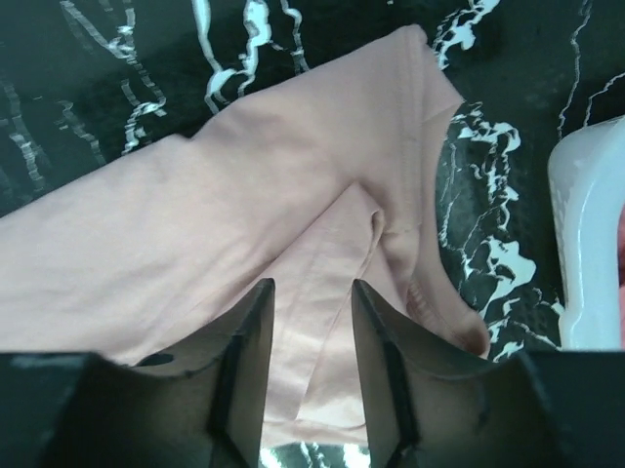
The estimated depth of the surface at x=490, y=276 from the camera is 23.0 centimeters.
The distance from the camera to the surface at x=57, y=345 is 27.9 centimeters.
The distance between the lens and the surface at x=197, y=51 is 19.3 centimeters.
In camera coordinates, the surface at x=50, y=202 has a depth of 23.0 centimeters.
